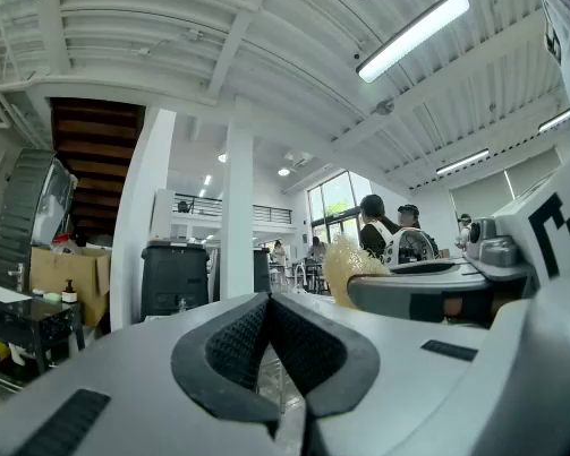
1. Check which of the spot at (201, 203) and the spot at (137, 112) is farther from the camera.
spot at (201, 203)
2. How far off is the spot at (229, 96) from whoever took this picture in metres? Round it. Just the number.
1.6
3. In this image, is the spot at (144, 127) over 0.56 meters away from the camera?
yes
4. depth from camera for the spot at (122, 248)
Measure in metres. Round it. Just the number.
1.0
